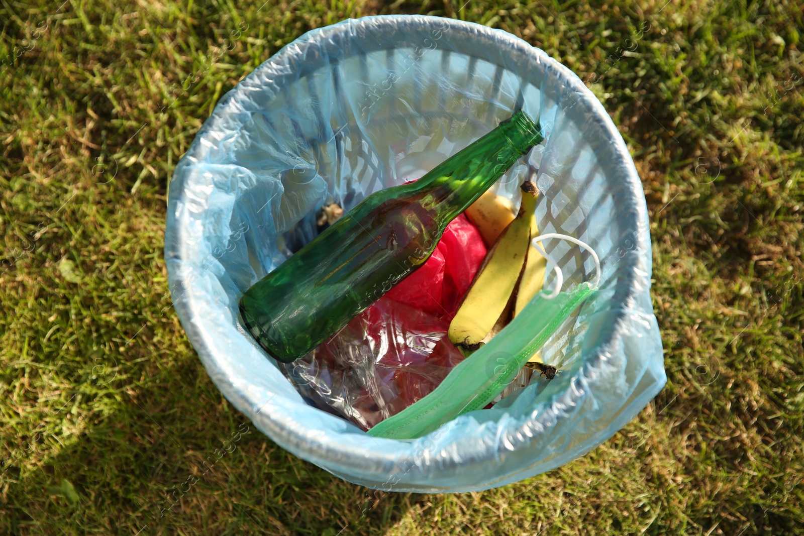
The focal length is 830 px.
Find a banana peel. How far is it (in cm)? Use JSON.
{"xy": [496, 280], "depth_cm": 56.4}
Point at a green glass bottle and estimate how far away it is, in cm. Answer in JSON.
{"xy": [375, 246], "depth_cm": 55.3}
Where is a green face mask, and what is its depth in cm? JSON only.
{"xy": [494, 358], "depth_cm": 50.3}
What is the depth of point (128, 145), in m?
0.76
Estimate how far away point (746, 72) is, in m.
0.79
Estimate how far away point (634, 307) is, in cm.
47.8
